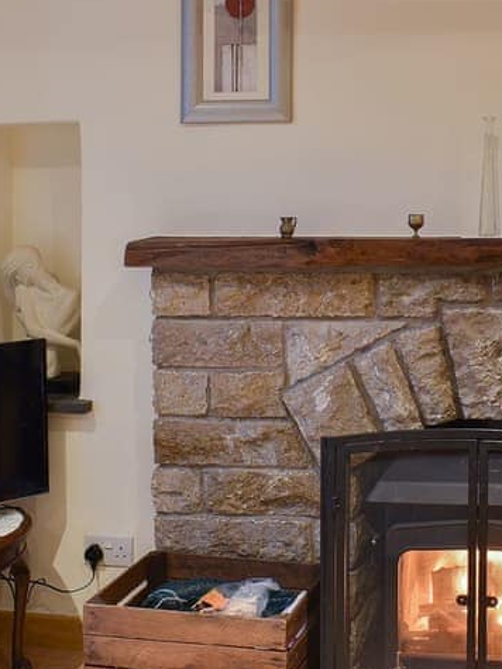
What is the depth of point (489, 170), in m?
2.971
